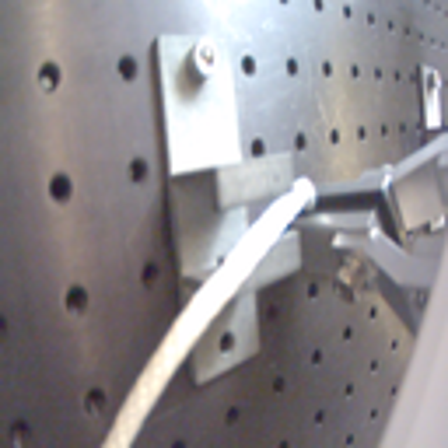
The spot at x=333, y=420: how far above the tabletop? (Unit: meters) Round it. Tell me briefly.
It's 0.00 meters up.
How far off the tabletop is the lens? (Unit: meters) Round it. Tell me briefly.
The camera is at 0.10 meters.
